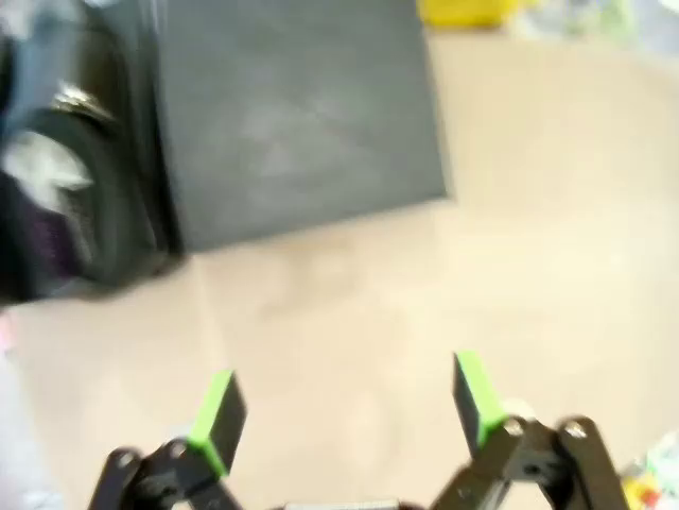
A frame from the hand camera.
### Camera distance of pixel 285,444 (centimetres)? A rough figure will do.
33

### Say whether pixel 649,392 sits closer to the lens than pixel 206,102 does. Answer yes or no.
No

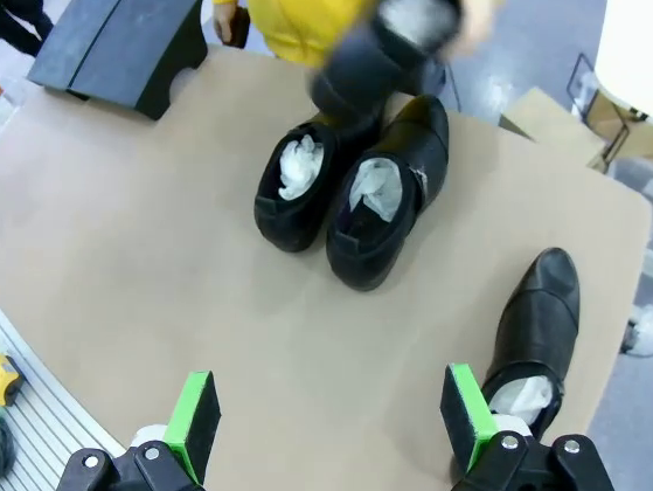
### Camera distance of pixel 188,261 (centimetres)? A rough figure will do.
53

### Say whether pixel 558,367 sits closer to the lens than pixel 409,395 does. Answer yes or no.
Yes

